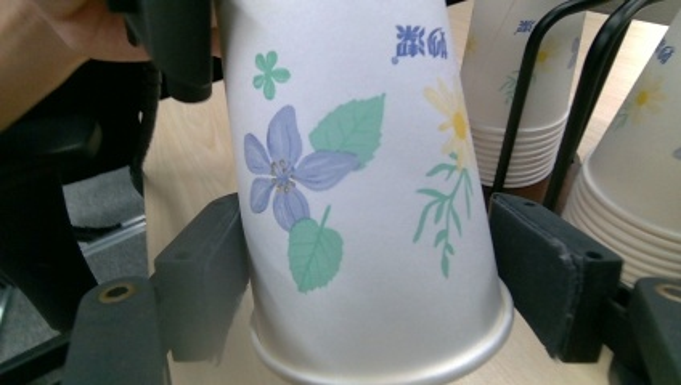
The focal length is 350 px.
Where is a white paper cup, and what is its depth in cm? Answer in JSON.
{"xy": [384, 307], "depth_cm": 6.8}
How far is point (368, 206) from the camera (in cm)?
6.7
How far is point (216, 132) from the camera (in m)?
0.374
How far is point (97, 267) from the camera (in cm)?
116.8
